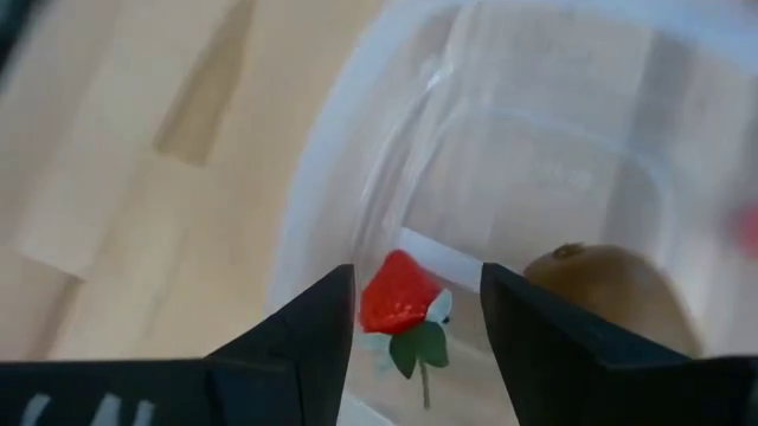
[request] Say how far the tool tip is from the kiwi.
Options: 0.079 m | 0.051 m
[reply] 0.051 m
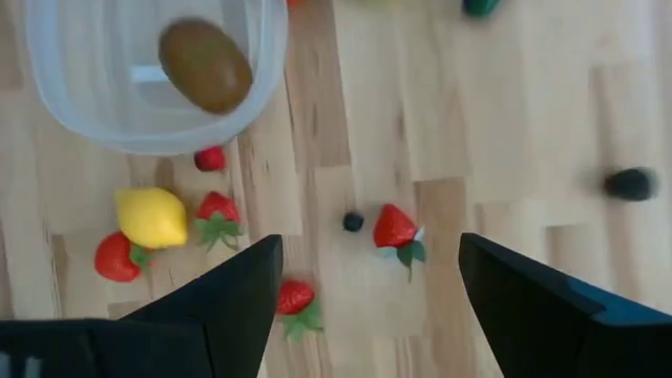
[request] Say how far the tool tip is from the strawberry at <217, 218>.
Options: 0.095 m | 0.169 m
[reply] 0.169 m
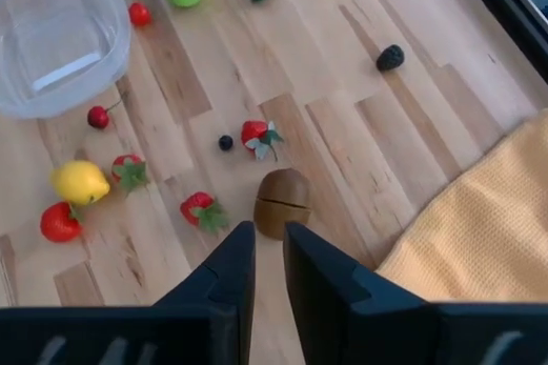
[request] Say how far the tool tip is from the small red tomato at <139, 12>.
Options: 0.366 m | 0.766 m
[reply] 0.366 m
